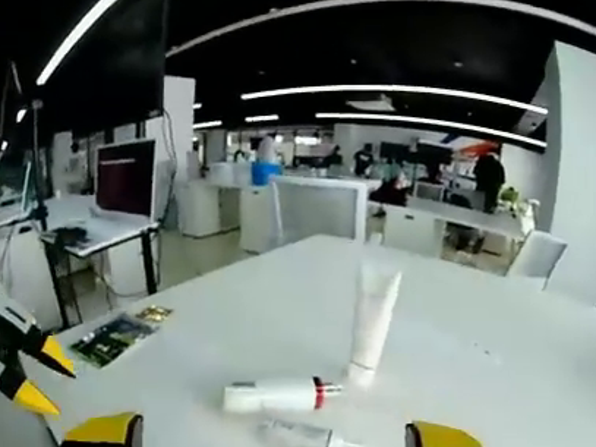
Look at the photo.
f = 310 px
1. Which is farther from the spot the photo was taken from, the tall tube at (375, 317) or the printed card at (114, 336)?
The printed card
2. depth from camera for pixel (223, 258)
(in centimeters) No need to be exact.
Around 313cm
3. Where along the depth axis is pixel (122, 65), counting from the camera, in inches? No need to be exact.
Around 26in
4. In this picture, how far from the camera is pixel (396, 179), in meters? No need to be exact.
Around 2.56m
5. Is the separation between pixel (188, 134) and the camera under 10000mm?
Yes
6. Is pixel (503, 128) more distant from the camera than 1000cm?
No
